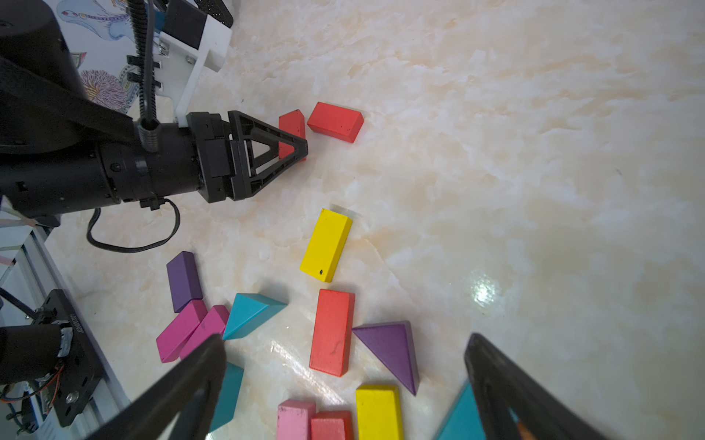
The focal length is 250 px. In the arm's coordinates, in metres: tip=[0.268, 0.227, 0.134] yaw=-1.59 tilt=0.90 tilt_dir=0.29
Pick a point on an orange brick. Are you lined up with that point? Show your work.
Orange brick: at (331, 331)
Where the gripper would land if lowered straight down: (392, 335)
Offset right in the image: about -0.054 m
Offset up in the image: about 0.000 m
Image right, in the arm's axes = (cos(yaw), sin(yaw)) = (cos(-1.59), sin(-1.59)) = (-0.019, -1.000)
Image up, in the arm's axes = (-sin(yaw), cos(yaw)) = (1.000, -0.019)
Move = offset right * image right + offset up * image up = -0.054 * (-0.019, -1.000) + 0.000 * (1.000, -0.019) = (0.001, 0.054) m
Target = tip + move = (0.268, 0.227) + (0.001, 0.054) = (0.269, 0.281) m
Length of the move = sqrt(0.001^2 + 0.054^2) = 0.054 m
Lined up (within 0.02 m)? 0.054 >= 0.02, so no
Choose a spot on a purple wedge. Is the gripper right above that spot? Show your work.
Purple wedge: at (389, 347)
Where the gripper would land if lowered straight down: (392, 335)
Offset right in the image: about -0.003 m
Offset up in the image: about -0.008 m
Image right, in the arm's axes = (cos(yaw), sin(yaw)) = (cos(-1.59), sin(-1.59)) = (-0.019, -1.000)
Image up, in the arm's axes = (-sin(yaw), cos(yaw)) = (1.000, -0.019)
Move = offset right * image right + offset up * image up = -0.003 * (-0.019, -1.000) + (-0.008) * (1.000, -0.019) = (-0.008, 0.003) m
Target = tip + move = (0.268, 0.227) + (-0.008, 0.003) = (0.260, 0.230) m
Length of the move = sqrt((-0.008)^2 + 0.003^2) = 0.009 m
Lined up (within 0.02 m)? 0.009 < 0.02, so yes
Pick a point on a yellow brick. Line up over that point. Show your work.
Yellow brick: at (326, 244)
Where the gripper would land if lowered straight down: (392, 335)
Offset right in the image: about -0.060 m
Offset up in the image: about 0.070 m
Image right, in the arm's axes = (cos(yaw), sin(yaw)) = (cos(-1.59), sin(-1.59)) = (-0.019, -1.000)
Image up, in the arm's axes = (-sin(yaw), cos(yaw)) = (1.000, -0.019)
Move = offset right * image right + offset up * image up = -0.060 * (-0.019, -1.000) + 0.070 * (1.000, -0.019) = (0.071, 0.059) m
Target = tip + move = (0.268, 0.227) + (0.071, 0.059) = (0.339, 0.286) m
Length of the move = sqrt(0.071^2 + 0.059^2) = 0.092 m
Lined up before the move (within 0.02 m)? 0.092 >= 0.02, so no
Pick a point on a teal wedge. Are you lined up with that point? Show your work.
Teal wedge: at (247, 312)
Where the gripper would land if lowered straight down: (392, 335)
Offset right in the image: about -0.133 m
Offset up in the image: about 0.013 m
Image right, in the arm's axes = (cos(yaw), sin(yaw)) = (cos(-1.59), sin(-1.59)) = (-0.019, -1.000)
Image up, in the arm's axes = (-sin(yaw), cos(yaw)) = (1.000, -0.019)
Move = offset right * image right + offset up * image up = -0.133 * (-0.019, -1.000) + 0.013 * (1.000, -0.019) = (0.016, 0.133) m
Target = tip + move = (0.268, 0.227) + (0.016, 0.133) = (0.284, 0.360) m
Length of the move = sqrt(0.016^2 + 0.133^2) = 0.134 m
Lined up (within 0.02 m)? 0.134 >= 0.02, so no
